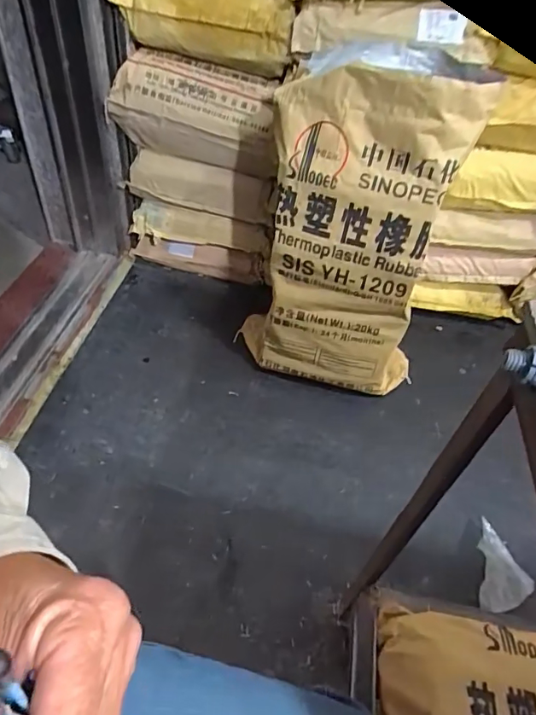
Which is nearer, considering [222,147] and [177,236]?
[222,147]

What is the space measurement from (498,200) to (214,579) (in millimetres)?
1150

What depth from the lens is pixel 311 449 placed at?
3.762 ft

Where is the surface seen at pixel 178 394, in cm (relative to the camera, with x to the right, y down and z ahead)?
(-22.9, 9.5, 122.2)

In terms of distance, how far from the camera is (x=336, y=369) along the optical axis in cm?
119.0

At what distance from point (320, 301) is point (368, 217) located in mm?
223

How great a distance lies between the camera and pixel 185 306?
4.895ft

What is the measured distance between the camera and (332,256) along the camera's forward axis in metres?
1.019

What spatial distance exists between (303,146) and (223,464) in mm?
701

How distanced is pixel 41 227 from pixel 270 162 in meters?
1.051

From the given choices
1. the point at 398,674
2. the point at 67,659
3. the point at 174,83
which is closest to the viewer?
the point at 67,659

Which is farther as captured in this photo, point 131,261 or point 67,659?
point 131,261

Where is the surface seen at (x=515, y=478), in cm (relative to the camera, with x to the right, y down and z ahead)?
(52.4, 25.5, 100.5)

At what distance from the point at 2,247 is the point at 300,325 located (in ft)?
3.941

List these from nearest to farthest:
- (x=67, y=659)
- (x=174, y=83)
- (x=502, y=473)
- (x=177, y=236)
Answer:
(x=67, y=659) < (x=502, y=473) < (x=174, y=83) < (x=177, y=236)

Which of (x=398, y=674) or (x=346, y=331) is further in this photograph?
(x=346, y=331)

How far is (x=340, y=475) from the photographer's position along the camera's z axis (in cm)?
110.2

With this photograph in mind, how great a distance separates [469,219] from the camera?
4.162 ft

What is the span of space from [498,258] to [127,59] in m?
1.084

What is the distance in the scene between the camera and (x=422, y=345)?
1427mm

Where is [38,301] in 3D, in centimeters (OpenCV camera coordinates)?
(-66.2, -16.2, 137.5)

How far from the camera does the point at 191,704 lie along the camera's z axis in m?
0.335

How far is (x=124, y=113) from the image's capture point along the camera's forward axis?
1.205 metres
